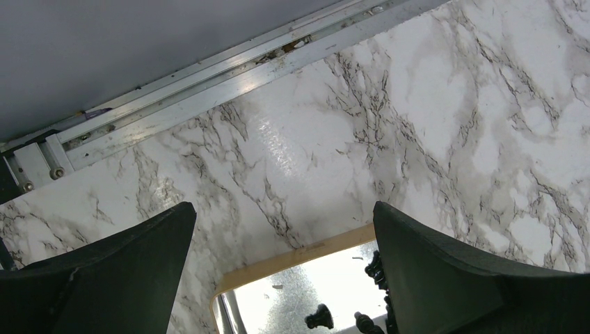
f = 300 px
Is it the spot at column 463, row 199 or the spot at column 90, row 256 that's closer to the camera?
the spot at column 90, row 256

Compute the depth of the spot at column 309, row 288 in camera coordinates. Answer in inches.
11.3 in

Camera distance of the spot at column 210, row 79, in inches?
11.8 in

